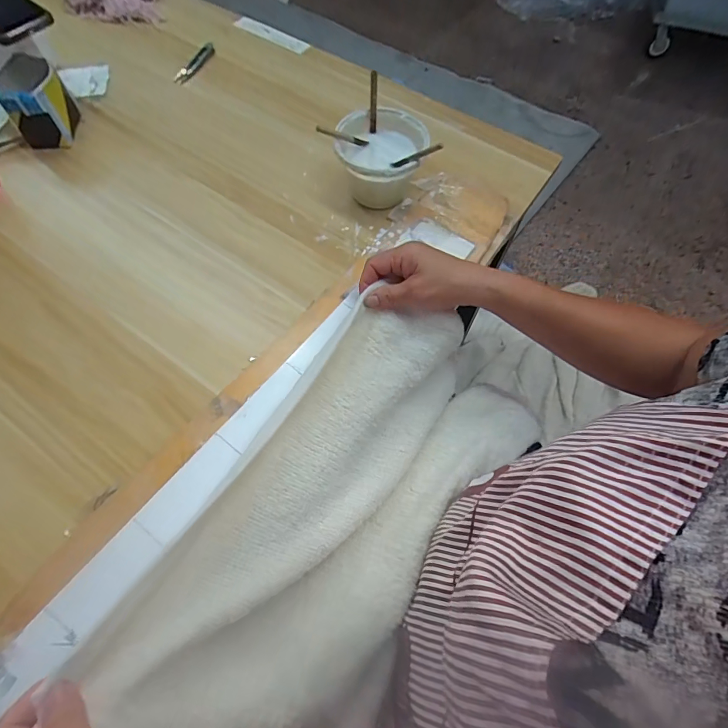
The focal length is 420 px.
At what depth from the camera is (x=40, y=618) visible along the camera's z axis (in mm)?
335

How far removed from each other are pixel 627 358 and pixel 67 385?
1.852 feet

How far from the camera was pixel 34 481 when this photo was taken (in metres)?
0.392

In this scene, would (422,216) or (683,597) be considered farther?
(422,216)

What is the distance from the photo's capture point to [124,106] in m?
0.620

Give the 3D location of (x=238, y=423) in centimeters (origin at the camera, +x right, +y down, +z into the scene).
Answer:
(-12.3, 5.9, 41.2)

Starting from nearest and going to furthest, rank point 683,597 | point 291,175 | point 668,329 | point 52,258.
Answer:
1. point 683,597
2. point 668,329
3. point 52,258
4. point 291,175

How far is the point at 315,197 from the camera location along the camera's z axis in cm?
55.5

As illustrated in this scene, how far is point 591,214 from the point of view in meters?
1.507

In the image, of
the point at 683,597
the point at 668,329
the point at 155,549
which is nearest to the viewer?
the point at 683,597

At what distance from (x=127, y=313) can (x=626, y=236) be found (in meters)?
1.605

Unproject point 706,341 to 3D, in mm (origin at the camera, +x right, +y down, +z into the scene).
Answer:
(310, -20, 382)

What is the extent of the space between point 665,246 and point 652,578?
1652 millimetres

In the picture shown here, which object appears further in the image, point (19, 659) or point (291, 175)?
point (291, 175)

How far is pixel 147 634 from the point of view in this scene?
0.302m

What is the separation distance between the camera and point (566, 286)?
137.9 cm

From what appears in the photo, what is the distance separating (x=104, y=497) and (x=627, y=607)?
0.405m

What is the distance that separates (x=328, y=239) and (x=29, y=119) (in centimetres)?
41.4

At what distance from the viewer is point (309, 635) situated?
33.5cm

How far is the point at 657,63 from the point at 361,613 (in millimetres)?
2517

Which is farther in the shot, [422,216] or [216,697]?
[422,216]

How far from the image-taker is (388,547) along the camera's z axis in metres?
0.383

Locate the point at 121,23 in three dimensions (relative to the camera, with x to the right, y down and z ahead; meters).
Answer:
(-0.398, -0.557, 0.699)
